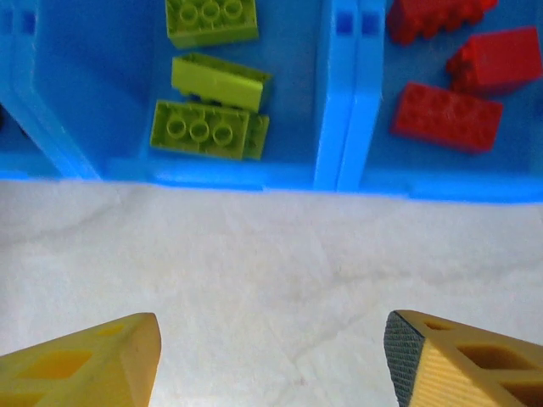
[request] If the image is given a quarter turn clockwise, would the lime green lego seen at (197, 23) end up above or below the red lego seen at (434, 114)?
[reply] above
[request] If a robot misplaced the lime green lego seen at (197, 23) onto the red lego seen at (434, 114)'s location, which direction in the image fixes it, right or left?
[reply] left
